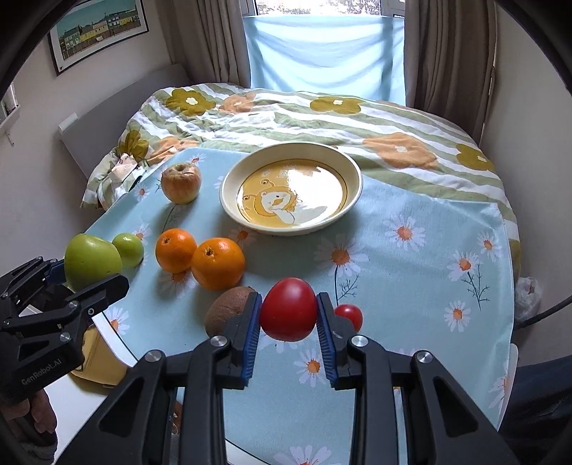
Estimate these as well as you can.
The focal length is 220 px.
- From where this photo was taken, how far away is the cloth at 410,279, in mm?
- 223 mm from the camera.
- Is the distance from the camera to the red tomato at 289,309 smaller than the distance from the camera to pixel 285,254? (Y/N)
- Y
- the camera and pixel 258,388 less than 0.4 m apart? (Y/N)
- Y
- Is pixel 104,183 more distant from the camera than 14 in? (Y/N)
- Y
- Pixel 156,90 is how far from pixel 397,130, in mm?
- Straight line: 1495 mm.
